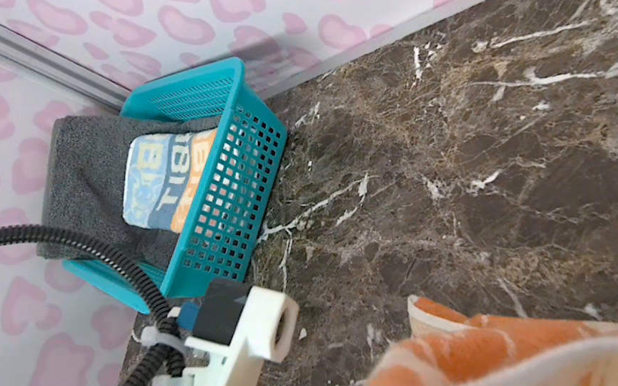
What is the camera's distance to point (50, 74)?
0.748 meters

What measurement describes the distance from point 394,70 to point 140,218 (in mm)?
416

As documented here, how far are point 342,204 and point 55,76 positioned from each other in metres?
0.518

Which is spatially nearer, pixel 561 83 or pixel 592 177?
pixel 592 177

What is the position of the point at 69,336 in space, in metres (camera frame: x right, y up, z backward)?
(-0.337, -0.188, -0.757)

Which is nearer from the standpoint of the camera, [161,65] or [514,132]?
[514,132]

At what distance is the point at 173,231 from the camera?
25.51 inches

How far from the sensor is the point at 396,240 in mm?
420

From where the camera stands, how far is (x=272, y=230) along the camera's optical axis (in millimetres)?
564

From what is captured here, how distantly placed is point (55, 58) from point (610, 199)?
29.60 inches

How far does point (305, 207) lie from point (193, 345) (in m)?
0.283

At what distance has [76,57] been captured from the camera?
0.751 meters

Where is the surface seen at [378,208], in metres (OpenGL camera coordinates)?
(0.068, -0.012, -0.448)

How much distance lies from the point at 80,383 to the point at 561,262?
69.9 cm

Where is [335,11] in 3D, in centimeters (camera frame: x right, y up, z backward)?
(3.3, 19.7, -54.1)

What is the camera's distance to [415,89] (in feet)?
1.505

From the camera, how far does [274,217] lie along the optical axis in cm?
56.9

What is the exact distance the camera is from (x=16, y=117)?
736 millimetres

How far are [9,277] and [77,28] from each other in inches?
13.02

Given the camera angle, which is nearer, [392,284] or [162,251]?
[392,284]

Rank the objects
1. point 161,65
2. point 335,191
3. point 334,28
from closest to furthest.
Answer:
point 335,191, point 334,28, point 161,65

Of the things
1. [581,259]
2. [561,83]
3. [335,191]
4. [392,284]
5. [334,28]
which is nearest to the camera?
[581,259]

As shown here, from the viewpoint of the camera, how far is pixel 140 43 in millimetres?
680
